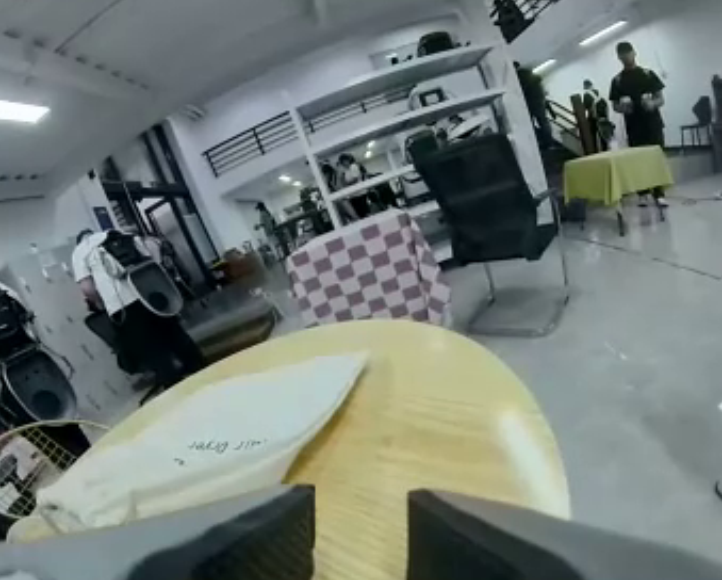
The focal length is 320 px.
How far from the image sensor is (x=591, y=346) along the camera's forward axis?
124.5 centimetres

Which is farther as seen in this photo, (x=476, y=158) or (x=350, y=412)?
(x=476, y=158)

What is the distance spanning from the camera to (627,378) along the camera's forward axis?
3.233 feet

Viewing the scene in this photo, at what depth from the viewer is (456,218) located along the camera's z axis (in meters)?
1.60

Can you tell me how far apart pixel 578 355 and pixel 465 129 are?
2200 mm

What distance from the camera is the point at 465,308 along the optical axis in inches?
82.03

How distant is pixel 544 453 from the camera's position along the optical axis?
0.542ft

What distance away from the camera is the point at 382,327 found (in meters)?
0.43

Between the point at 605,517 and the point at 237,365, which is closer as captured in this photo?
the point at 237,365

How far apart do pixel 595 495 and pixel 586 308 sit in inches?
45.17

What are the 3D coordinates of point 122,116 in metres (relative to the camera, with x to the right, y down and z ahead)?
(-2.510, -1.924, 2.831)

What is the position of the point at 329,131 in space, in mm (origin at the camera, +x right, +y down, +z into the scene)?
(-777, -3946, 7710)

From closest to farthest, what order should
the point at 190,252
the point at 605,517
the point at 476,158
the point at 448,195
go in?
the point at 605,517 < the point at 476,158 < the point at 448,195 < the point at 190,252

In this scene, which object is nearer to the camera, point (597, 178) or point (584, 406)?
point (584, 406)

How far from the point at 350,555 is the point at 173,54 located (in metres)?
3.74

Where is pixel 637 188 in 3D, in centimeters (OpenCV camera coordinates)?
(219.1, -86.8, 210.1)

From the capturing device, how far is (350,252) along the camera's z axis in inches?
58.97

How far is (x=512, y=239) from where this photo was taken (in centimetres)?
143.9

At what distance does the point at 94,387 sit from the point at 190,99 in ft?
10.36

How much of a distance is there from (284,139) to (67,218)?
17.415 ft

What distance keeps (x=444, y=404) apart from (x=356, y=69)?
8.65 m

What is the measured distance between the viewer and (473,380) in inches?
10.07

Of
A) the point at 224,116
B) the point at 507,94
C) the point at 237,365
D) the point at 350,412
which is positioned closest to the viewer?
the point at 350,412
